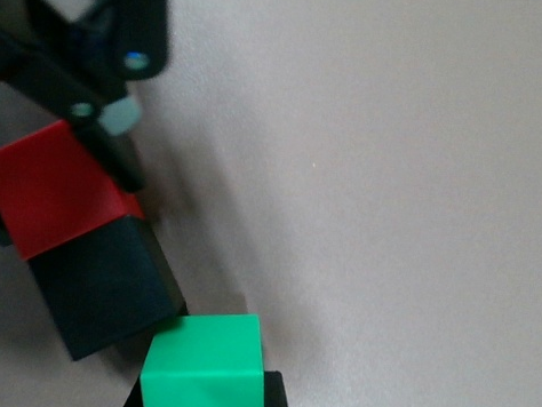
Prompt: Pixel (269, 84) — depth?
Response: around 17.9 centimeters

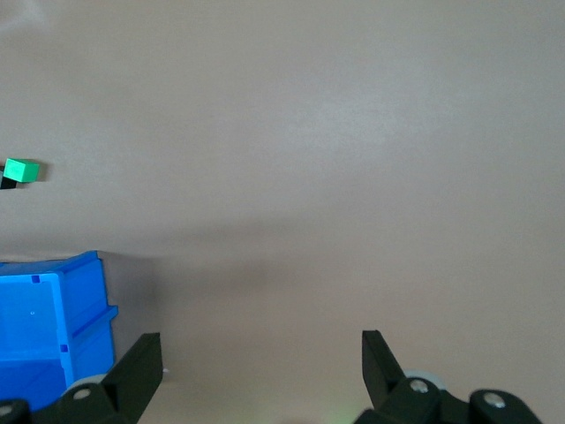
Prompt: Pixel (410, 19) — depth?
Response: around 58.3 centimeters

